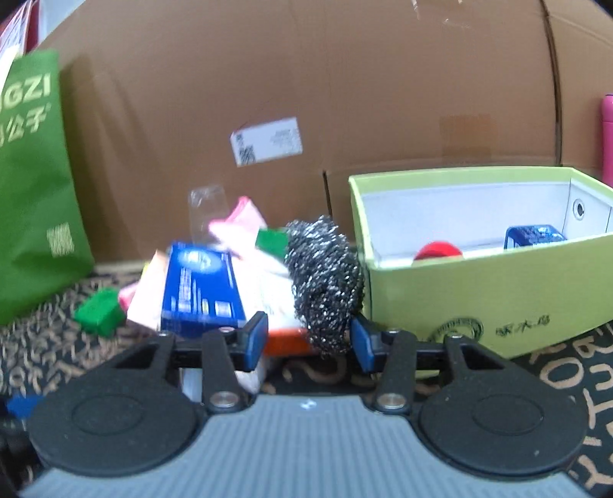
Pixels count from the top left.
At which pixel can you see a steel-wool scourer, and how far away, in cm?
326,284, 12.5 cm

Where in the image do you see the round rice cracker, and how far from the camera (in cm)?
No round rice cracker in view, so I can't say.

